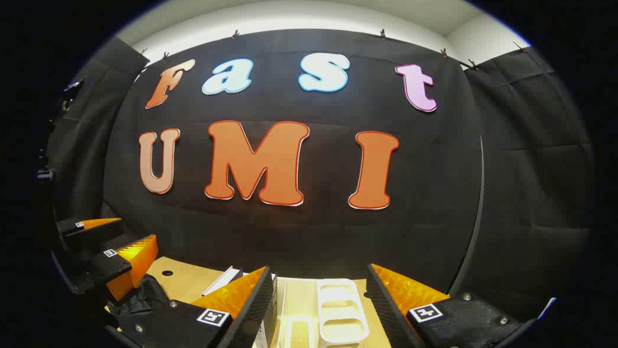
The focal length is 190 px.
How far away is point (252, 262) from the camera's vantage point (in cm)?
64.7

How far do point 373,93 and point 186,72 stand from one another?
86.0 centimetres

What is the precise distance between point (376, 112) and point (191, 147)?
70.8 cm

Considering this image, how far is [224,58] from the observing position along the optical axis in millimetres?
650

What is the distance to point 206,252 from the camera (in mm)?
651

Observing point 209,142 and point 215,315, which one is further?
point 209,142

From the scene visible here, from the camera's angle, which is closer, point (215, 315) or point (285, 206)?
point (215, 315)

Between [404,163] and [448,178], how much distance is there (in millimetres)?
241

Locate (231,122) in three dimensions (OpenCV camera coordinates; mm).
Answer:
(-279, -214, 625)

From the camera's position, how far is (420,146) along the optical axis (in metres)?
0.64

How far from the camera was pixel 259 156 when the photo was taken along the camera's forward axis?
0.62 m

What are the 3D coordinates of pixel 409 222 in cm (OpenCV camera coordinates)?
(38.7, 20.1, 63.2)

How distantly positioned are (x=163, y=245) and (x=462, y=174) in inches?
55.88

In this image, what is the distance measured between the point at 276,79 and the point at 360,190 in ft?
1.84

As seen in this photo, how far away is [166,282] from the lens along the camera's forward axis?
46.0cm

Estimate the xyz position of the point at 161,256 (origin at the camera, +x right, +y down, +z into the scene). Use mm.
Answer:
(-747, 438, 647)

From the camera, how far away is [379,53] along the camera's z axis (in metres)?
0.65

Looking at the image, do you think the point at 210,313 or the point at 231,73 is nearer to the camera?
the point at 210,313

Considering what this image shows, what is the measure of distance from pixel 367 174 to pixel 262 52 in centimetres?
72.4

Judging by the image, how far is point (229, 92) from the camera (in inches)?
25.00

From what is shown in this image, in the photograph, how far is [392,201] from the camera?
0.63 metres
